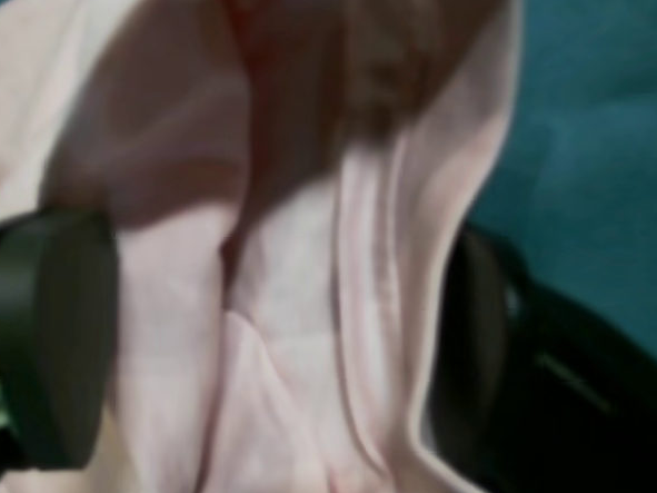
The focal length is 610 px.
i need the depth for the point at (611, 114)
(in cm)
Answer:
10.1
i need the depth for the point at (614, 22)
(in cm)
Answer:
10.2
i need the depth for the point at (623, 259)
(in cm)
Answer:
10.1
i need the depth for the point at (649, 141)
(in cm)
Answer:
9.9
